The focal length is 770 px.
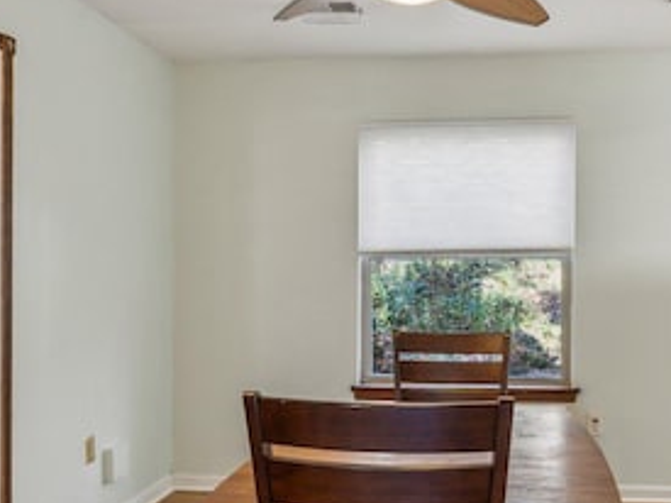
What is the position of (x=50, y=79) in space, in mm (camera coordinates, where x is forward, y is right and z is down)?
(3447, -1172, -711)

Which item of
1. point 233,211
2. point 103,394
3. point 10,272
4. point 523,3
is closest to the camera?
point 523,3

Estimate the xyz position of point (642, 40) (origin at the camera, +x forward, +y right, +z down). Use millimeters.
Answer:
(3906, 1605, -1096)

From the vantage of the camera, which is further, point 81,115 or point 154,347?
point 154,347

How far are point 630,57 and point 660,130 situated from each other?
43 cm

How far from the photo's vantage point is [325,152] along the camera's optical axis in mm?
4413

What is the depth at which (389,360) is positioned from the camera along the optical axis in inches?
171

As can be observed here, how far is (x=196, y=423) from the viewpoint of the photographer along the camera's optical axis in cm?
451

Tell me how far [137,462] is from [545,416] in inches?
95.8

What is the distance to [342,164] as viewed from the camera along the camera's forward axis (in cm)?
439

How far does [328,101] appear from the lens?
14.5 feet

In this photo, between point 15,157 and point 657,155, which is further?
point 657,155

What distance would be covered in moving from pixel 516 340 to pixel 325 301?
109cm

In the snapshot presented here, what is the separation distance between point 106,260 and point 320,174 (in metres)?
1.25

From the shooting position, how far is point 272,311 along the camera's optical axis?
175 inches

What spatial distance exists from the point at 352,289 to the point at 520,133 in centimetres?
127

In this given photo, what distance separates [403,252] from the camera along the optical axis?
14.0ft

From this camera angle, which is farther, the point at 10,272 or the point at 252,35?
the point at 252,35

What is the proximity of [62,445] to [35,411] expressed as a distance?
0.86 ft

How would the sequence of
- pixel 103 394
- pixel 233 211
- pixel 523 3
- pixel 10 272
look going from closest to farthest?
pixel 523 3 < pixel 10 272 < pixel 103 394 < pixel 233 211

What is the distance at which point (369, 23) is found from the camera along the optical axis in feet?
12.4

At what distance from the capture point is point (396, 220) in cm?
428

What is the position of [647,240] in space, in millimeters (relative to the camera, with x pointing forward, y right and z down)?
(4013, 1698, -60)
